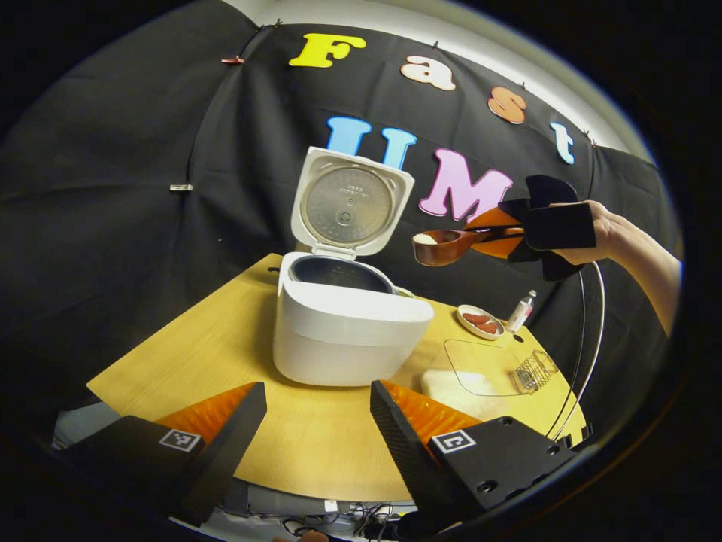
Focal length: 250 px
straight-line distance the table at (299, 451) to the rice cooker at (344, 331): 201 mm.
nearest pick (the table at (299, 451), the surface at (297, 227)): The table at (299, 451).
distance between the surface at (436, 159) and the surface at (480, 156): 207 mm.
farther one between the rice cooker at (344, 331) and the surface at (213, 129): The surface at (213, 129).
